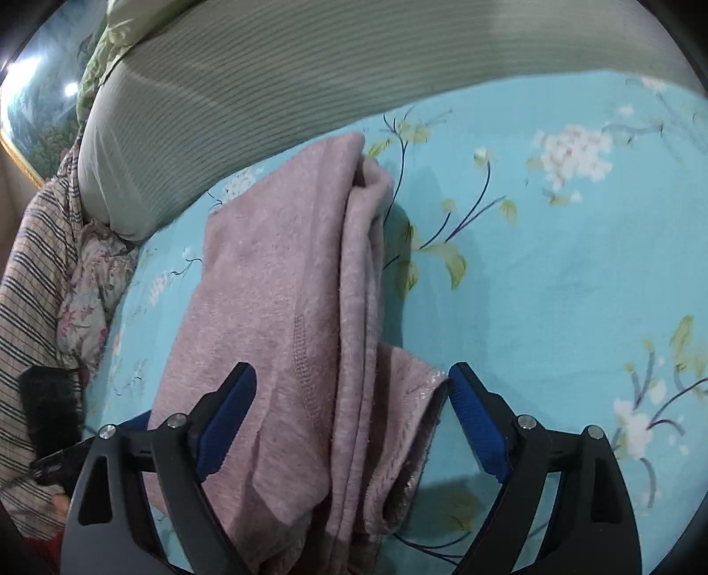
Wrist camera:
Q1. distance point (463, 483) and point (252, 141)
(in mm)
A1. 404 millimeters

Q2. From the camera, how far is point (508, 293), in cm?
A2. 10.0 centimeters

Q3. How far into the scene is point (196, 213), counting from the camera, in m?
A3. 0.363 meters

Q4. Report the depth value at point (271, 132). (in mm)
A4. 299 millimeters

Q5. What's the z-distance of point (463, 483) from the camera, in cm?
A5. 7.7 centimeters

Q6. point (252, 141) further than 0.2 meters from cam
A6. Yes

